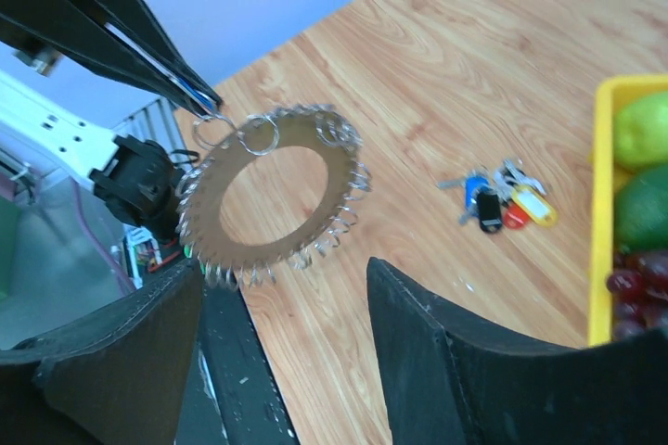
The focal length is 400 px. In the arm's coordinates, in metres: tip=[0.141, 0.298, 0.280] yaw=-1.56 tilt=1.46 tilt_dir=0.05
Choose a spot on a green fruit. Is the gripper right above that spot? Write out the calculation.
Green fruit: at (648, 122)
Spot straight below the gripper: (380, 392)
Offset right in the image ≈ 0.260 m
Offset up in the image ≈ 0.185 m
Image right, in the arm's axes = (cos(yaw), sin(yaw)) = (cos(-1.56), sin(-1.56)) = (0.011, -1.000)
Image up, in the arm's axes = (-sin(yaw), cos(yaw)) = (1.000, 0.011)
Move = offset right × image right + offset up × image up = 0.260 × (0.011, -1.000) + 0.185 × (1.000, 0.011) = (0.188, -0.258) m
Goal = tip + move = (0.141, 0.298) + (0.188, -0.258) = (0.329, 0.040) m
Distance to move = √(0.188² + (-0.258)²) = 0.319 m
Lined up (within 0.02 m)? 0.319 ≥ 0.02, so no
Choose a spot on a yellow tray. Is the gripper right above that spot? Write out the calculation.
Yellow tray: at (621, 90)
Spot straight below the gripper: (380, 392)
Offset right in the image ≈ 0.260 m
Offset up in the image ≈ 0.232 m
Image right, in the arm's axes = (cos(yaw), sin(yaw)) = (cos(-1.56), sin(-1.56)) = (0.011, -1.000)
Image up, in the arm's axes = (-sin(yaw), cos(yaw)) = (1.000, 0.011)
Move = offset right × image right + offset up × image up = 0.260 × (0.011, -1.000) + 0.232 × (1.000, 0.011) = (0.235, -0.257) m
Goal = tip + move = (0.141, 0.298) + (0.235, -0.257) = (0.376, 0.041) m
Distance to move = √(0.235² + (-0.257)²) = 0.348 m
Lined up (within 0.02 m)? 0.348 ≥ 0.02, so no
